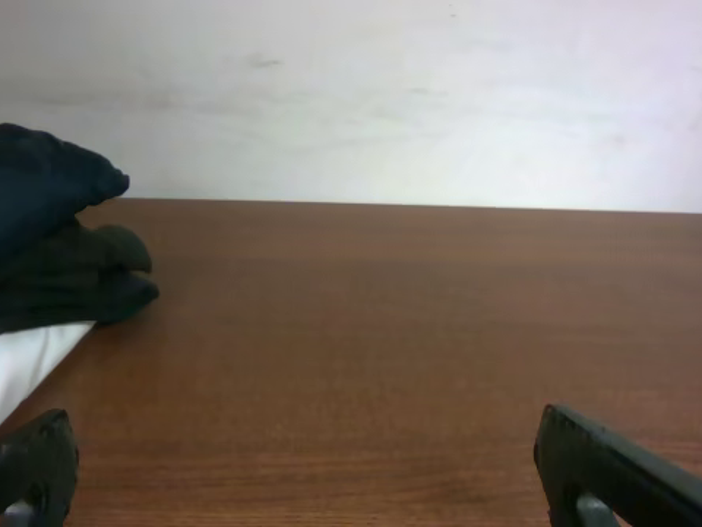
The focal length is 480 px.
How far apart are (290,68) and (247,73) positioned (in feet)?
0.164

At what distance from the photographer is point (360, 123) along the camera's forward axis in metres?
0.586

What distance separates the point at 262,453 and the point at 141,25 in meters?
0.474

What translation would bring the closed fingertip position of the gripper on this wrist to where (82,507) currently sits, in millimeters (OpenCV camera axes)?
(-137, 99, 149)

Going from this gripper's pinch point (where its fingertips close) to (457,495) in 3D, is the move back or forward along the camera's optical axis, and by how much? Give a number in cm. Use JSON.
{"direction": "forward", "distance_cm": 18.2}

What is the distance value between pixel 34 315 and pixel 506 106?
0.547 metres

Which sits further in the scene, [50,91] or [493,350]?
[50,91]

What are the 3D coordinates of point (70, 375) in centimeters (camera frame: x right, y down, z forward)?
(-20.3, 8.1, 32.6)

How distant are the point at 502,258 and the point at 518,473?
0.283 meters

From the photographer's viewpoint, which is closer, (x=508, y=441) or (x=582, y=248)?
(x=508, y=441)

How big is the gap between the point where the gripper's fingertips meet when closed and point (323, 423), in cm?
23.0

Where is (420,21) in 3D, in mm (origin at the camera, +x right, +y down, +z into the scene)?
(77, -271, 538)

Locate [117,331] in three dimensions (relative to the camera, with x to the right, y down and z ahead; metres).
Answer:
(-0.191, 0.056, 0.372)

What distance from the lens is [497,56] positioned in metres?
0.566

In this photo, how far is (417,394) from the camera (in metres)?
0.345

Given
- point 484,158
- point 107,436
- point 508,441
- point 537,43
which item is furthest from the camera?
point 484,158

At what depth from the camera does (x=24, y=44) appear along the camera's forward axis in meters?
0.500

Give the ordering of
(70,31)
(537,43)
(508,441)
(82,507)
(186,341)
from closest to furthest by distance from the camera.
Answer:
(82,507)
(508,441)
(186,341)
(70,31)
(537,43)

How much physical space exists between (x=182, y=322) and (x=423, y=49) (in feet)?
1.332

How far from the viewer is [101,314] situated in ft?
1.120

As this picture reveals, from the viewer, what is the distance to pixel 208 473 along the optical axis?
271mm

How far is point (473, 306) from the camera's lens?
451 mm

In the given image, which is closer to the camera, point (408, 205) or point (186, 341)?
point (186, 341)

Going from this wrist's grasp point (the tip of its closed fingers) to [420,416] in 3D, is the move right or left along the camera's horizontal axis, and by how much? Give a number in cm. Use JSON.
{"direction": "right", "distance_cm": 5.6}

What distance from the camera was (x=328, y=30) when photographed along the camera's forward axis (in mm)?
532

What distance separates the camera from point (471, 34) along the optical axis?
0.551 meters

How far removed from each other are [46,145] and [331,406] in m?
0.277
